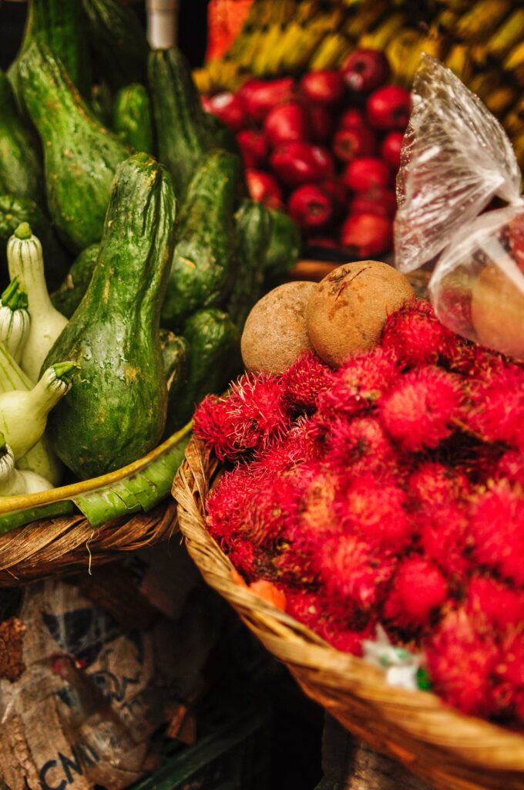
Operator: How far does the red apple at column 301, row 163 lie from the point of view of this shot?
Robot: 1182 millimetres.
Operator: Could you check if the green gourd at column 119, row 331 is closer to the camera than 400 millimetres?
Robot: No.
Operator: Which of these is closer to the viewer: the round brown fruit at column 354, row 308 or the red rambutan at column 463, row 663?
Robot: The red rambutan.
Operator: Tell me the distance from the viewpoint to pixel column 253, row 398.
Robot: 687 millimetres.
